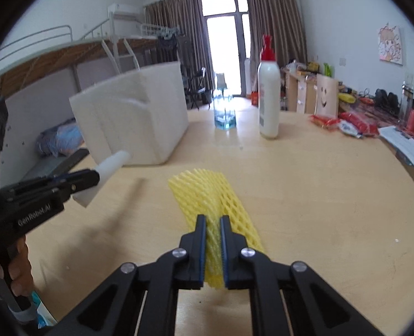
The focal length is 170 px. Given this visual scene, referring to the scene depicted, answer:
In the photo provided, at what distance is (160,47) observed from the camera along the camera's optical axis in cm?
224.1

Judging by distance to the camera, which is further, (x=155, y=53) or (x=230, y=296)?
(x=155, y=53)

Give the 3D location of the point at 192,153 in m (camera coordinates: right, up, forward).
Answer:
(-0.026, 0.027, 0.300)

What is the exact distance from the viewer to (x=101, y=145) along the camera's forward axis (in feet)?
0.89

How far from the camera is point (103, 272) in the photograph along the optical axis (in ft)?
0.43

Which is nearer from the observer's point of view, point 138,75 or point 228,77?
point 138,75

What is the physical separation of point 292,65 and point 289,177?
8.920 ft

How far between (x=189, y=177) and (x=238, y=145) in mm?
166

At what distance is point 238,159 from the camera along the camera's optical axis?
0.873 ft

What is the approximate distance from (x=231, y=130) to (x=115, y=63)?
68.44 inches

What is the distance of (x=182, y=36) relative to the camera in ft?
8.50

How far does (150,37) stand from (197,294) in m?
2.95

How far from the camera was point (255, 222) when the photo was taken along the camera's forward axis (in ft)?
0.55

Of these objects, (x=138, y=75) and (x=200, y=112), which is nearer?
(x=138, y=75)

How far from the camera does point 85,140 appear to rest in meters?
0.27

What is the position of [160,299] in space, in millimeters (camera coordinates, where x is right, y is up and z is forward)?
(-17, -46, 44)

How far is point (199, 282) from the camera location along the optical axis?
0.06 metres

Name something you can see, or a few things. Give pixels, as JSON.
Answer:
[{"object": "yellow foam net sleeve", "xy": [204, 192]}]
